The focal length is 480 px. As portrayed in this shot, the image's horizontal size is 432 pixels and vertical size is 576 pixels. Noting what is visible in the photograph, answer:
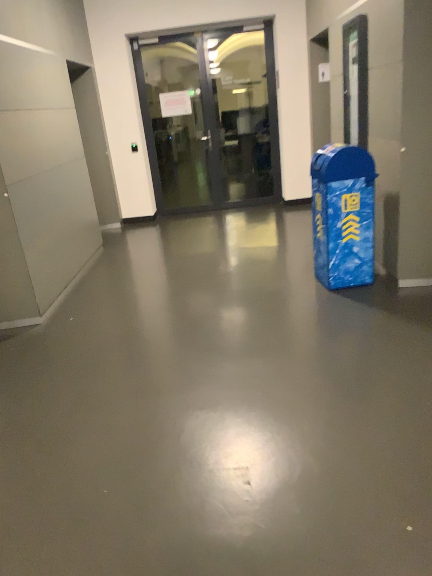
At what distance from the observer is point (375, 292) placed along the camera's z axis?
3566mm

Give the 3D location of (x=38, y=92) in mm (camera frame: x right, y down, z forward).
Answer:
(-1509, -1618, 4066)

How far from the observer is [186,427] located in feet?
7.59

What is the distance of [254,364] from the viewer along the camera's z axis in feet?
9.18

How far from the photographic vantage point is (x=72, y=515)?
189cm

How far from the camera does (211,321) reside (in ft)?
11.2

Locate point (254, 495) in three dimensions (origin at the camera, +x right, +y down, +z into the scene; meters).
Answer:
(0.15, 0.84, 1.87)

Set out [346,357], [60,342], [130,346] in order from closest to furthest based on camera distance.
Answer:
[346,357], [130,346], [60,342]

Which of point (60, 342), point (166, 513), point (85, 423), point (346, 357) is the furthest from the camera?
point (60, 342)

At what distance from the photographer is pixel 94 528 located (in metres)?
1.82

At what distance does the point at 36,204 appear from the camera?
3809 mm

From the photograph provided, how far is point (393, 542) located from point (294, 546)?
1.09 ft

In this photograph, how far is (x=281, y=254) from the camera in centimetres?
461

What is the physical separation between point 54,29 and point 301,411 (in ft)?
14.3

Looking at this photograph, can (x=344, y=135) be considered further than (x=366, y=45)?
Yes

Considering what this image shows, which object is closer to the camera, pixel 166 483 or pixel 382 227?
pixel 166 483

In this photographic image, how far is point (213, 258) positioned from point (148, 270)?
654 millimetres

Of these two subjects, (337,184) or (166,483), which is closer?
(166,483)

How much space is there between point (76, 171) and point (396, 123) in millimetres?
3129

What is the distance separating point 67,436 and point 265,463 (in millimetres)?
1007

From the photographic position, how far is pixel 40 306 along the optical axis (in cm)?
373

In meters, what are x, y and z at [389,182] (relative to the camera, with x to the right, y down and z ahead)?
(1.27, -0.72, 3.46)

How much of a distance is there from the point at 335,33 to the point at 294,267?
96.1 inches
